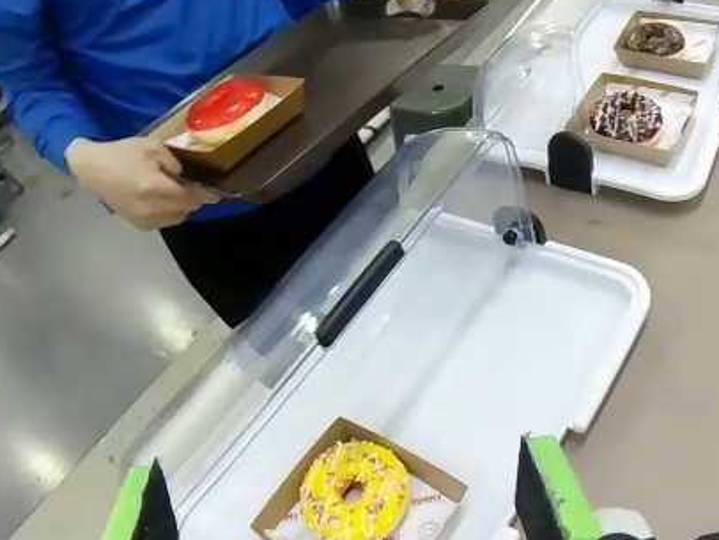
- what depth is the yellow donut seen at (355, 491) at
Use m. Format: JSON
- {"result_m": 0.531}
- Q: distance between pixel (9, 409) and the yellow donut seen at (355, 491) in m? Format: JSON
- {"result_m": 2.050}
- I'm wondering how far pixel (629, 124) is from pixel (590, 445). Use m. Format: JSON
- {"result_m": 0.392}
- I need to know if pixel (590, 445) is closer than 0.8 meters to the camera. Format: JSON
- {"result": true}
